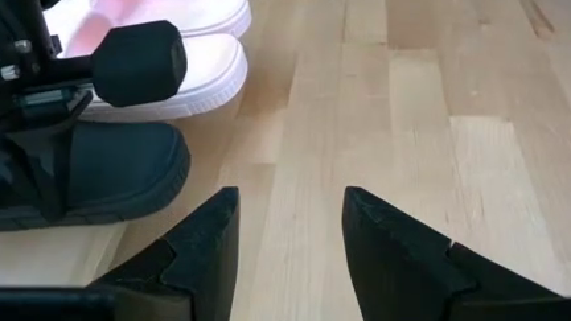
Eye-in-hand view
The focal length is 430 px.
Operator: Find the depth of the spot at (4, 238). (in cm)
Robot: Approx. 29.2 centimeters.
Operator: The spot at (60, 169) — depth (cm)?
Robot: Approx. 25.1 centimeters.
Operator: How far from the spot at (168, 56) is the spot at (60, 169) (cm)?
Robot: Approx. 10.8 centimeters.
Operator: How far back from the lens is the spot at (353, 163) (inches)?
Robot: Approx. 14.2 inches.
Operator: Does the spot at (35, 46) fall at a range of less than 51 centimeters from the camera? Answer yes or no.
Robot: Yes.
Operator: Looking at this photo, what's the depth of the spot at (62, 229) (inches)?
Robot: Approx. 11.5 inches.
